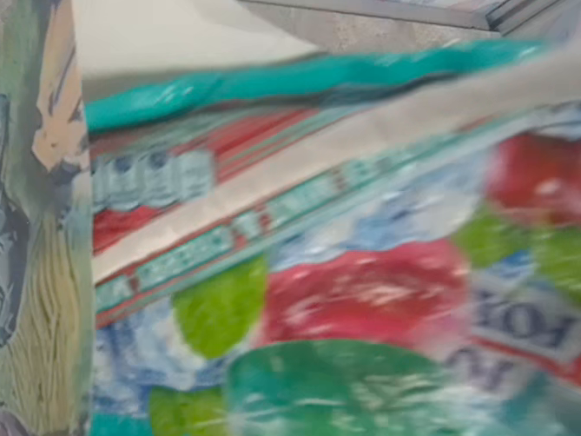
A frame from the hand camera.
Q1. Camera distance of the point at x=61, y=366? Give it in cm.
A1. 8.1

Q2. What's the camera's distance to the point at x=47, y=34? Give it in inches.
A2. 3.8

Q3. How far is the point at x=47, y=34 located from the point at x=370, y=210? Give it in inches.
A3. 2.8

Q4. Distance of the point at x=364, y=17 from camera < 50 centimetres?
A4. No

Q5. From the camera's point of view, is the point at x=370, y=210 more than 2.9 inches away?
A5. Yes

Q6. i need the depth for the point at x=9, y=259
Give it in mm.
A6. 91

